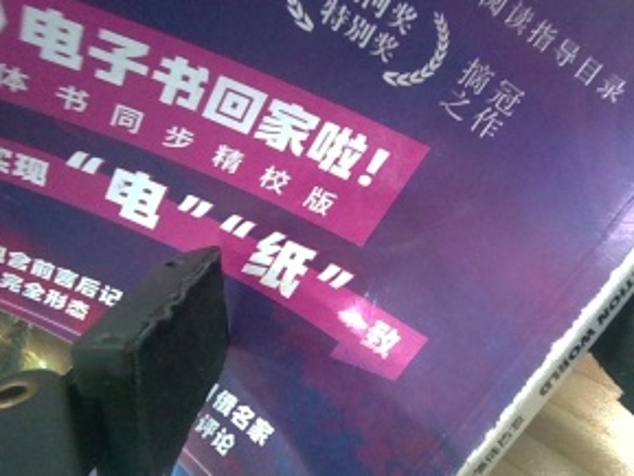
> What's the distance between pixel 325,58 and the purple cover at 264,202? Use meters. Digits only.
0.032
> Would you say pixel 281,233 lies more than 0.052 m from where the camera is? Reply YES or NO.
YES.
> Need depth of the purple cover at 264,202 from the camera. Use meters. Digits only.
0.104
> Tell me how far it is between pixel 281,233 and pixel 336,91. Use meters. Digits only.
0.032
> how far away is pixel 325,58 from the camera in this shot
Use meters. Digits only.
0.095
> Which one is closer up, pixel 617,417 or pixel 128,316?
pixel 128,316
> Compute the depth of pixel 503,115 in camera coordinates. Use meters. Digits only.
0.089
